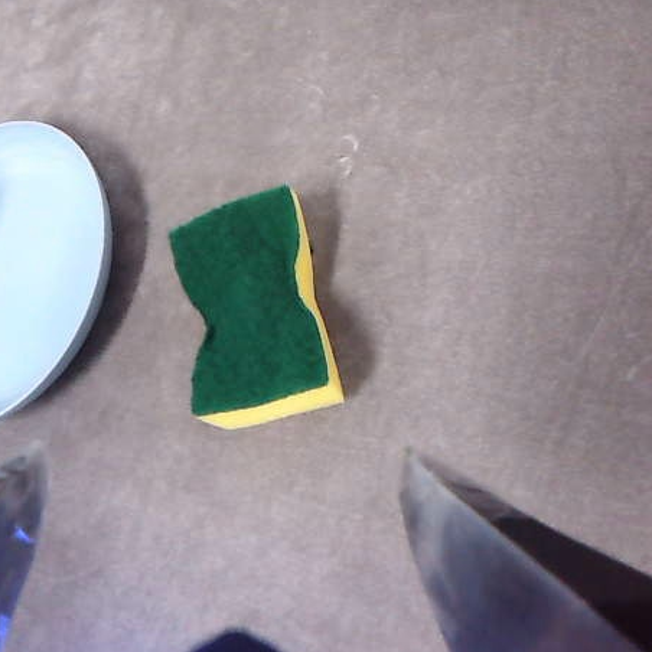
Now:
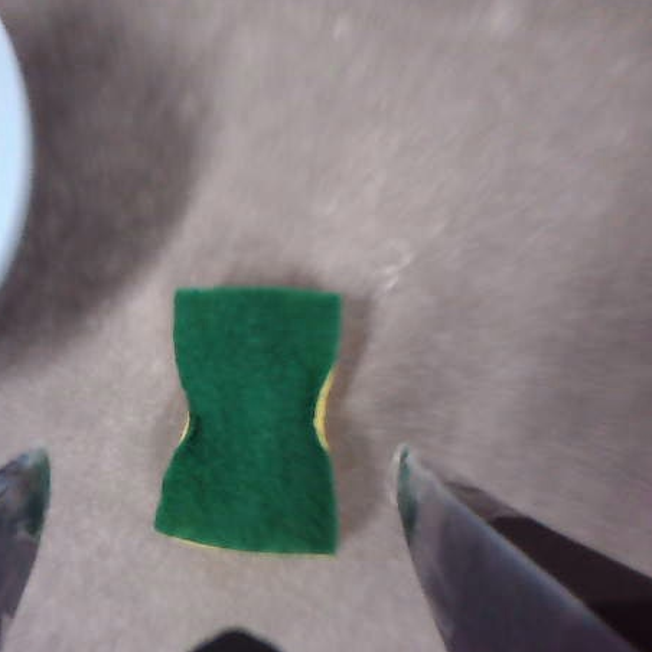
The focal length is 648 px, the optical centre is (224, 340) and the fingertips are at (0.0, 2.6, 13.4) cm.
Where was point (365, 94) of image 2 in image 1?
[293, 31]
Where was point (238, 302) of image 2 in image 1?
[212, 220]
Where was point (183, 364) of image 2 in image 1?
[188, 286]
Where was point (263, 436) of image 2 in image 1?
[251, 312]
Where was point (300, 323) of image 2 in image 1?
[263, 218]
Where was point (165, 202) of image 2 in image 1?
[164, 183]
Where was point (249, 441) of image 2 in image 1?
[242, 320]
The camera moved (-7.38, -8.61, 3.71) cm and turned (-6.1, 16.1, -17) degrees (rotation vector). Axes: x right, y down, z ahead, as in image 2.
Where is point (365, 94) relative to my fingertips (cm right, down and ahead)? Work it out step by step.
Match in image 1: (293, 31)
Lens distortion: small
Without the rotation = (293, 31) rotated by (6.1, -16.1, 17) degrees = (214, -45)
Parallax in x = 214 - 365 = -151 px
Pixels from centre = 214 - 224 = -10 px
Depth = (focal length · move right - pixels from centre · move ahead) / parallax = (648 · (-7.38) - (-10) · 3.71) / (-151) = (-4782.24 - (-37.1)) / (-151) = -4745.14 / (-151) = 31.4 cm
Right of the camera = (x - centre x) · depth / focal length = (365 - 224) · 31.4 / 648 = 6.8 cm
Down from the camera = (y - centre y) · depth / focal length = (94 - 340) · 31.4 / 648 = -11.9 cm
Offset = (right, down, depth) - fingertips = (6.8, -11.9, 31.4) - (0.0, 2.6, 13.4) = (6.8, -14.5, 18.0) cm
Between the fingers? no
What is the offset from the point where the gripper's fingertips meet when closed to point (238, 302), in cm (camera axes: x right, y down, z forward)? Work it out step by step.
Match in image 1: (212, 220)
Lens distortion: small
Without the rotation = (212, 220) rotated by (6.1, -16.1, 17) degrees = (73, 115)
Parallax in y = 115 - 302 = -187 px
Pixels from centre = 115 - 340 = -225 px
Depth = (focal length · move down - pixels from centre · move ahead) / parallax = (648 · (-8.61) - (-225) · 3.71) / (-187) = (-5579.28 - (-834.75)) / (-187) = -4744.53 / (-187) = 25.4 cm
Right of the camera = (x - centre x) · depth / focal length = (238 - 224) · 25.4 / 648 = 0.5 cm
Down from the camera = (y - centre y) · depth / focal length = (302 - 340) · 25.4 / 648 = -1.5 cm
Offset = (right, down, depth) - fingertips = (0.5, -1.5, 25.4) - (0.0, 2.6, 13.4) = (0.5, -4.1, 12.0) cm
Between the fingers? no
